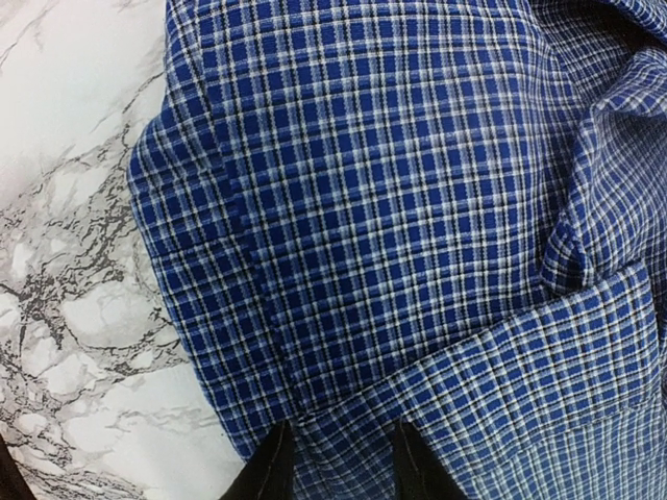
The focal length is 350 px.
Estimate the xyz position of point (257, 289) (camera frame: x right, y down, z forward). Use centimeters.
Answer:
(-2.2, 0.9, 9.4)

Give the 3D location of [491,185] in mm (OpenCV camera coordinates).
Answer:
(42, -20, 90)

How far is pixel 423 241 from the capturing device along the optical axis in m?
0.095

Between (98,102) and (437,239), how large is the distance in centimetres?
12.7

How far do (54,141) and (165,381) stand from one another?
0.330 ft

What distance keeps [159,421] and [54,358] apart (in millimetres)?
51

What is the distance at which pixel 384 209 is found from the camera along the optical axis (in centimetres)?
9.2

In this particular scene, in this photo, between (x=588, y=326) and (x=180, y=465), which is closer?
(x=588, y=326)

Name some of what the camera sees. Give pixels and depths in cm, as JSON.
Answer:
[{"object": "checked cloth", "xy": [416, 208], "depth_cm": 9.4}]

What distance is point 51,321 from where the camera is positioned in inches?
4.00

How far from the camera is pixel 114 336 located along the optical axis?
0.340 feet

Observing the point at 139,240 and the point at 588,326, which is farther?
the point at 139,240

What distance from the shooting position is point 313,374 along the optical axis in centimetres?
9.6

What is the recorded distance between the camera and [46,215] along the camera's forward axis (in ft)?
0.329

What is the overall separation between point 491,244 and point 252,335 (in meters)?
0.072

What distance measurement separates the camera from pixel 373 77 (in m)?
0.082

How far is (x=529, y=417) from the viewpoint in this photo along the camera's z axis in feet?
0.304
